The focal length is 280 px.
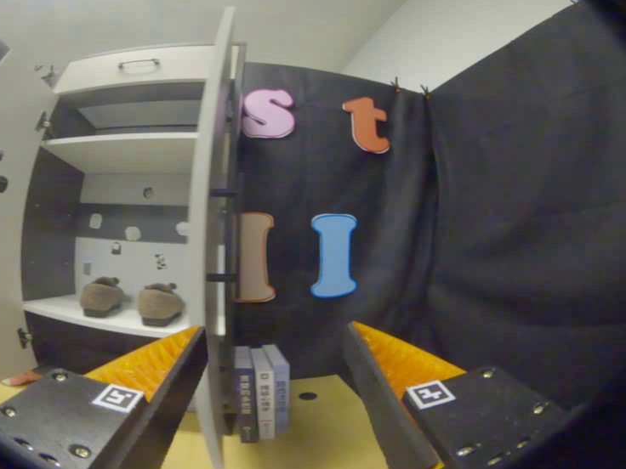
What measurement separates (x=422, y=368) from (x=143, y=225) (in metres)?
0.806

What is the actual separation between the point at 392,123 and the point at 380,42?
3.944 feet

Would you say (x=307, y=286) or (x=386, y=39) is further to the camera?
(x=386, y=39)

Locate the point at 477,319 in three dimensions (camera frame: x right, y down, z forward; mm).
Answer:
(575, 337, 774)

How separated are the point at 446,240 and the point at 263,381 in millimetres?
844

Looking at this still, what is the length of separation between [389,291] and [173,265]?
740 millimetres

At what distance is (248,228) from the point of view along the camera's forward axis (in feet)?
2.817

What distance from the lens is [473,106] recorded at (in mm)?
843

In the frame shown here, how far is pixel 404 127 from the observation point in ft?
3.412

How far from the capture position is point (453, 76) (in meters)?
0.969

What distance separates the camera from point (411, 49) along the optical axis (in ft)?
4.042

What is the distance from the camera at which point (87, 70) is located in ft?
1.343

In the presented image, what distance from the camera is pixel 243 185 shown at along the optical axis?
2.844ft

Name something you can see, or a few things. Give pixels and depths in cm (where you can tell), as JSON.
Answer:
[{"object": "wooden floor", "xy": [315, 446]}, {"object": "shoes", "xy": [103, 296], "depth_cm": 46.4}, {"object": "black cloth wall", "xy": [535, 243]}]

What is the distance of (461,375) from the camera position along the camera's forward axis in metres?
0.077

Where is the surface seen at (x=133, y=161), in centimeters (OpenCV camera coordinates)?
(-48.4, -22.2, 60.3)

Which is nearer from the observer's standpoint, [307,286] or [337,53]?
[307,286]

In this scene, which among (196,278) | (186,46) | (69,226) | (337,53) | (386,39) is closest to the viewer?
(196,278)
